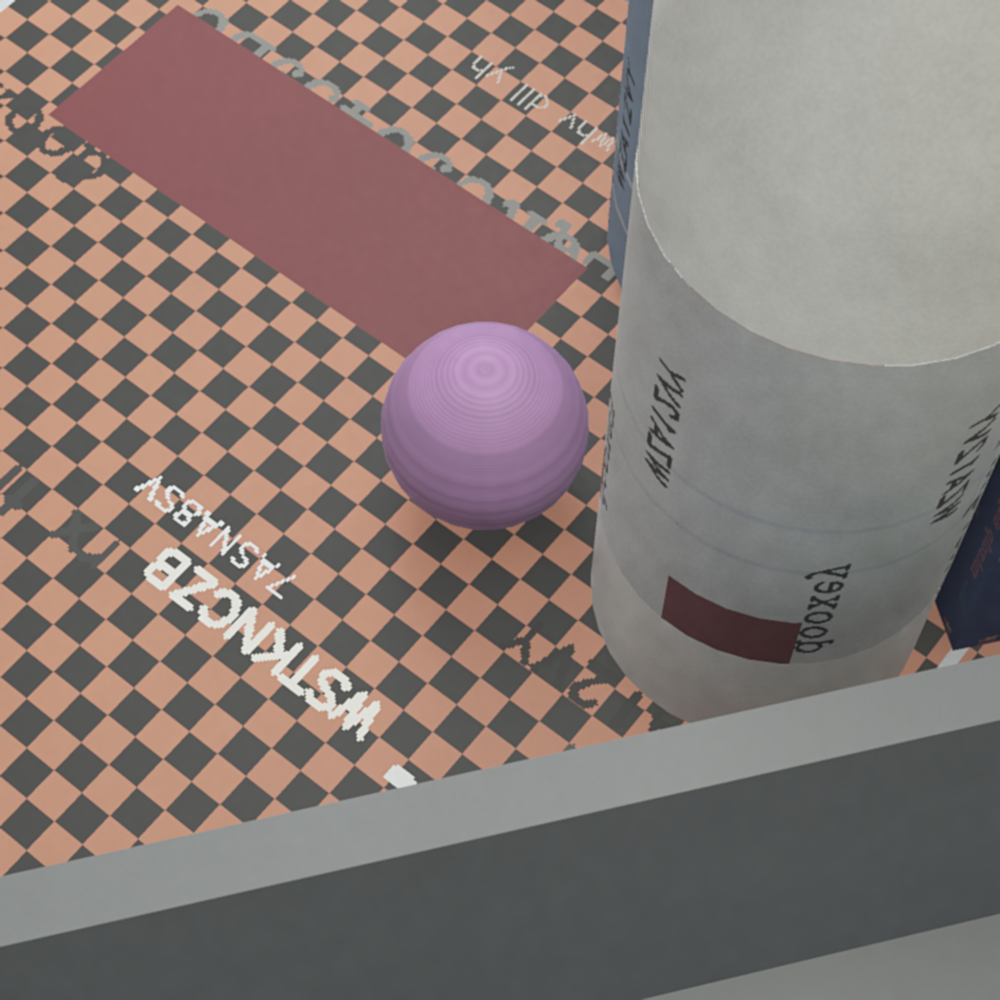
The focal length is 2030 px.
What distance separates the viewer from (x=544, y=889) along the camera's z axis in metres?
0.338

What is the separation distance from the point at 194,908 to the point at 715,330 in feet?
0.399

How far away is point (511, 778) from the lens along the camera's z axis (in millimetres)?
314

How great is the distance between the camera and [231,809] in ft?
1.435

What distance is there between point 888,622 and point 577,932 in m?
0.093

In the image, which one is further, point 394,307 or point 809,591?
point 394,307

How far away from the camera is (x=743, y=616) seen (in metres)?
0.397

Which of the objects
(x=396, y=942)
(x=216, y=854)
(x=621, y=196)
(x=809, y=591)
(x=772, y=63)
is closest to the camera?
(x=772, y=63)

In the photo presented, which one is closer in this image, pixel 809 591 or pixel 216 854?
pixel 216 854

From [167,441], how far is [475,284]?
8.7cm

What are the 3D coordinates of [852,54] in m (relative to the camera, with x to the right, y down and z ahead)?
(0.047, -0.060, 0.273)

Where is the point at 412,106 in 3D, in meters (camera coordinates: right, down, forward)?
(-0.023, -0.104, 0.535)

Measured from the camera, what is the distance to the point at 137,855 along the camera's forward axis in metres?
0.307

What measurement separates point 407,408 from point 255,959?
0.146 metres

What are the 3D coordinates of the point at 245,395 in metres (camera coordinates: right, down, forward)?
(-0.061, -0.025, 0.489)

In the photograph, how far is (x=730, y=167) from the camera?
293mm

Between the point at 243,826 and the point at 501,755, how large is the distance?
0.462ft

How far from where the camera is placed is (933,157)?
0.279m

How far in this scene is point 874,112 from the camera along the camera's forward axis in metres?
0.276

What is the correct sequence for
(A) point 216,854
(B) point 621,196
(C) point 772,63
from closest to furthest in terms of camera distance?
(C) point 772,63, (A) point 216,854, (B) point 621,196

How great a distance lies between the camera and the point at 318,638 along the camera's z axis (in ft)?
1.502

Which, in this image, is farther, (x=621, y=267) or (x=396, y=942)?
(x=621, y=267)

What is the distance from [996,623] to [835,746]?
0.473ft
